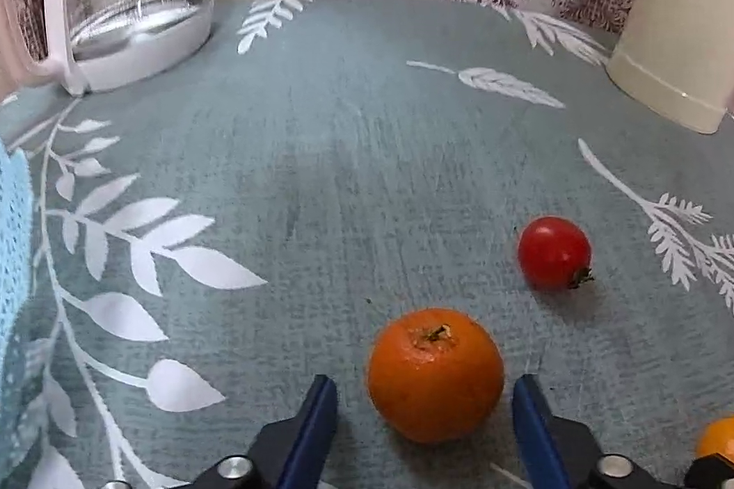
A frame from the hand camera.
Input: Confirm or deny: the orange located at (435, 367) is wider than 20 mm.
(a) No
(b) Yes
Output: b
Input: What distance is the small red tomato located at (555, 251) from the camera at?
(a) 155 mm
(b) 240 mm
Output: a
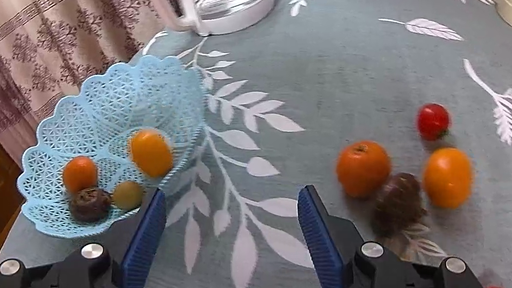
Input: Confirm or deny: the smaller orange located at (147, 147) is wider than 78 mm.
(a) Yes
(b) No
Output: b
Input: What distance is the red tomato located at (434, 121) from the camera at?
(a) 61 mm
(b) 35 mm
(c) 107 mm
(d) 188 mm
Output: d
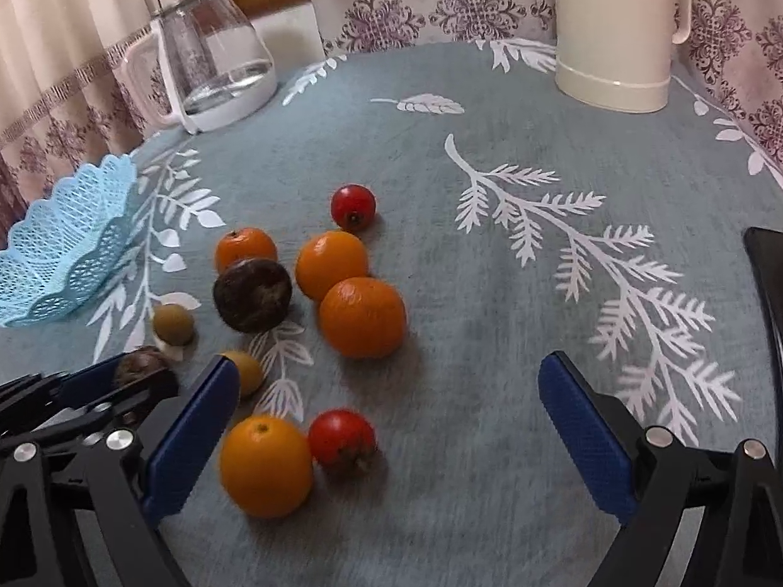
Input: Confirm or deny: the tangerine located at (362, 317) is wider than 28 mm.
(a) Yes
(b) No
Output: a
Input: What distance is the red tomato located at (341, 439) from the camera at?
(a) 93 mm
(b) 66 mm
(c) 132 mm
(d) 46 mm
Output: c
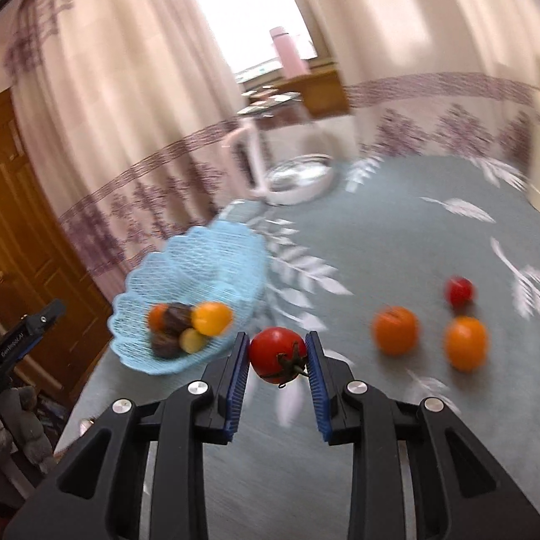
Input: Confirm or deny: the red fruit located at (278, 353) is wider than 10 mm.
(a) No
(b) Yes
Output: b
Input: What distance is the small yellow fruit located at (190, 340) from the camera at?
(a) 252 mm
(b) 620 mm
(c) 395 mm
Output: a
